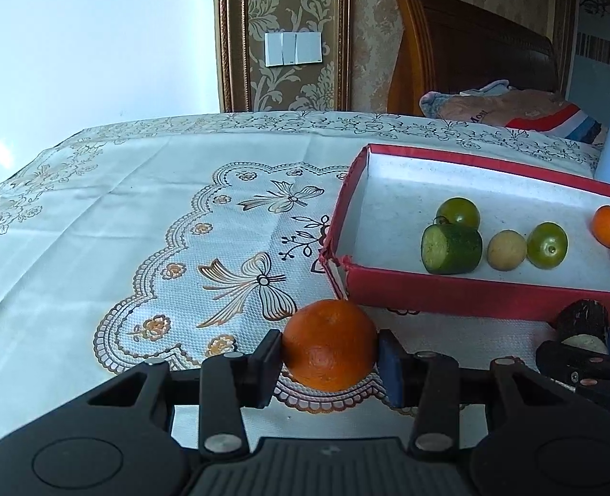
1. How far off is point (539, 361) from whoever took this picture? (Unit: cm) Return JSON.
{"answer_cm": 15.0}
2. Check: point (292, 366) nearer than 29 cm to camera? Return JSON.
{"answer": true}
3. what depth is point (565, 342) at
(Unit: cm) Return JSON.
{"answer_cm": 14.8}
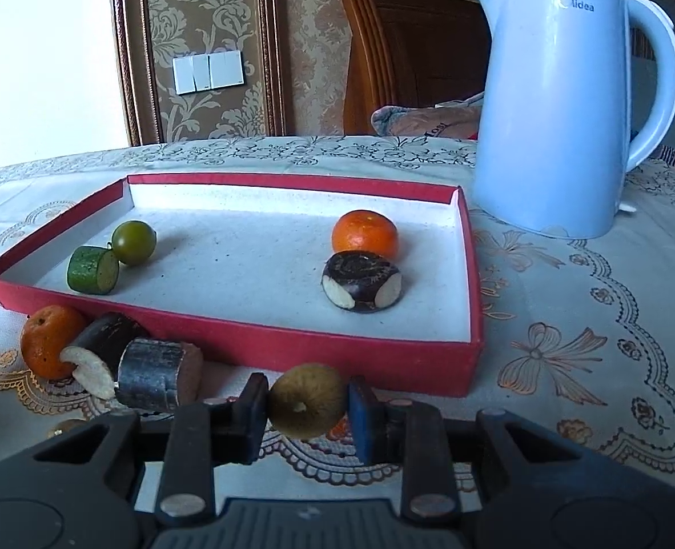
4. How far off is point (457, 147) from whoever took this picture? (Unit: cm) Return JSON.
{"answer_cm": 56.5}
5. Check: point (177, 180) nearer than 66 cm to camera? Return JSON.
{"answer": true}
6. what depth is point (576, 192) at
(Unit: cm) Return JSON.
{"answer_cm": 31.7}
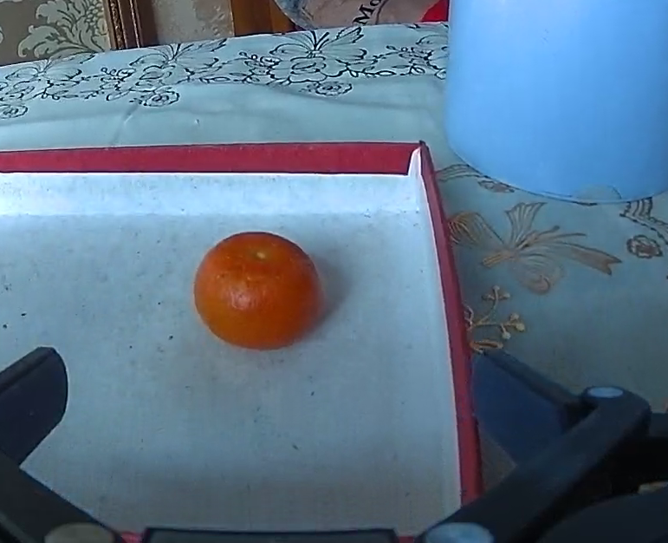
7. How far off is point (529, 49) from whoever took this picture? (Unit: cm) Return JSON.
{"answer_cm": 28.2}
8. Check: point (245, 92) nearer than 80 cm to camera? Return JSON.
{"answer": true}
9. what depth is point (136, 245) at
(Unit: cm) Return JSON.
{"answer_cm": 28.1}
